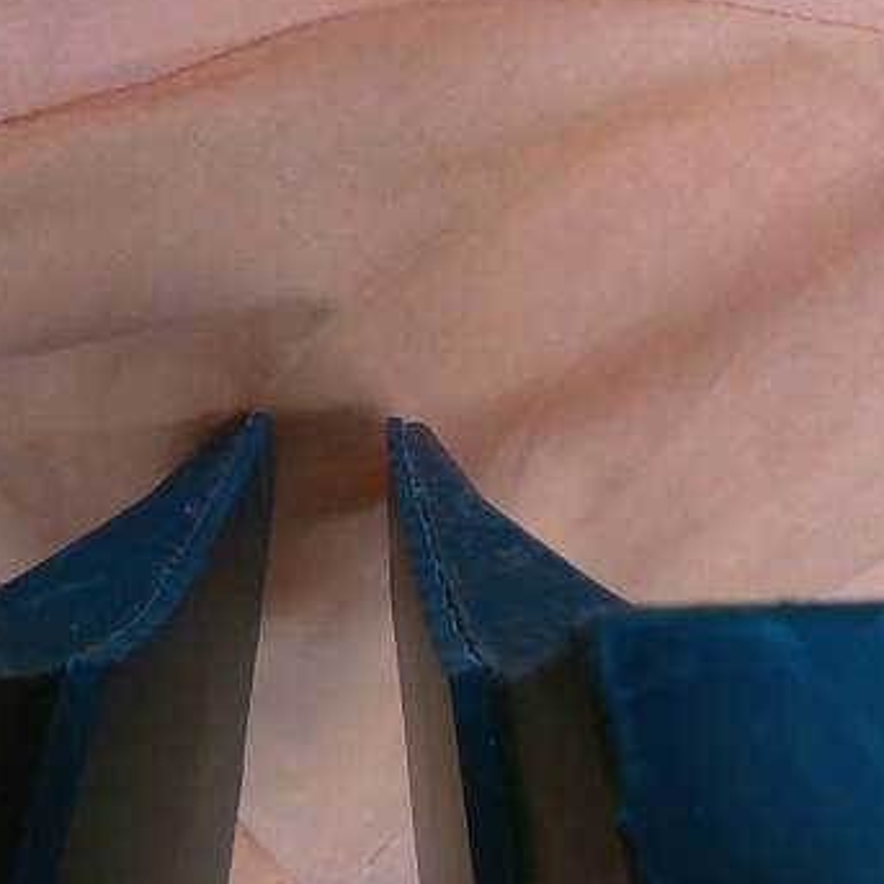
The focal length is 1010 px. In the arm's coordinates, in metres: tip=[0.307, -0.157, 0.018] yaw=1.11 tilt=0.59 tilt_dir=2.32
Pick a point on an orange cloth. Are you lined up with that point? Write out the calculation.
Orange cloth: at (653, 94)
Spot straight below the gripper: (326, 436)
Error right in the picture ~ 0.049 m
Error up in the picture ~ 0.048 m
Picture right, in the arm's axes = (cos(yaw), sin(yaw)) = (cos(1.11), sin(1.11)) = (0.445, 0.896)
Picture up, in the arm's axes = (-sin(yaw), cos(yaw)) = (-0.896, 0.445)
Move = error right * picture right + error up * picture up = 0.049 * (0.445, 0.896) + 0.048 * (-0.896, 0.445) = (-0.021, 0.065) m
Target = tip + move = (0.307, -0.157) + (-0.021, 0.065) = (0.286, -0.092) m
Distance to move = sqrt((-0.021)**2 + 0.065**2) = 0.068 m
Lined up (within 0.02 m)? 0.068 >= 0.02, so no
